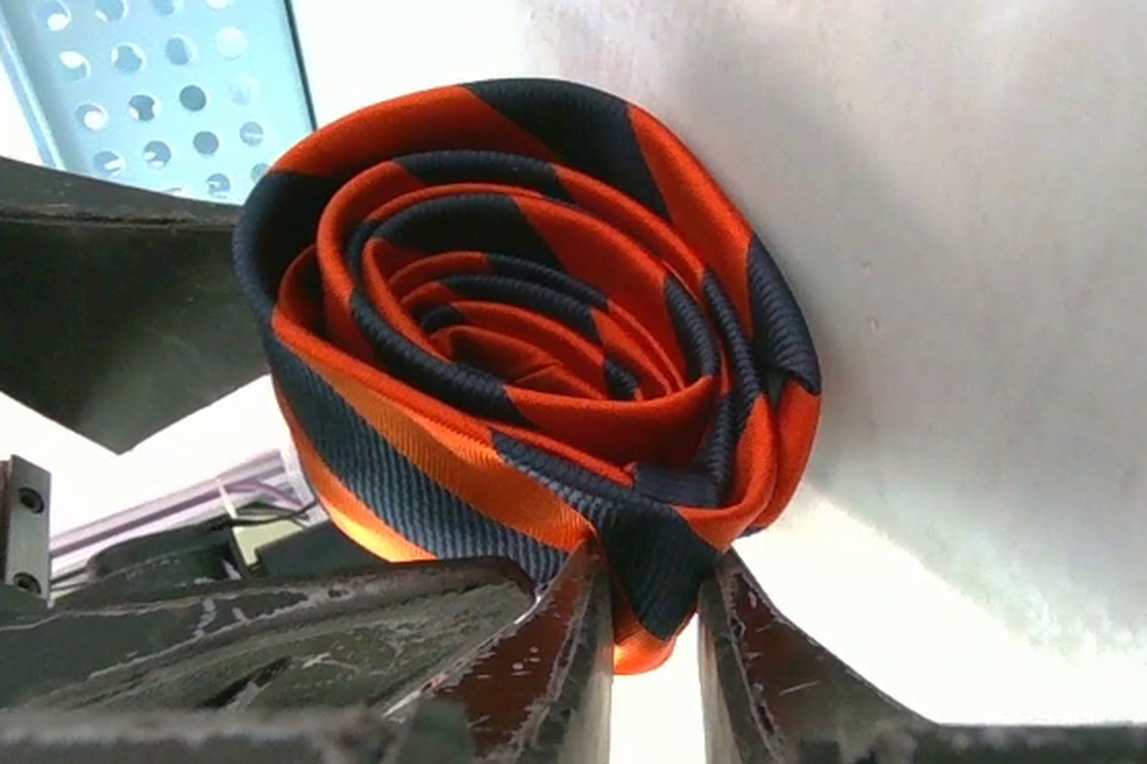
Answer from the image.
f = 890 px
The physical width of the fabric comes out to nine centimetres.
The distance between the lens and the fabric is fourteen centimetres.
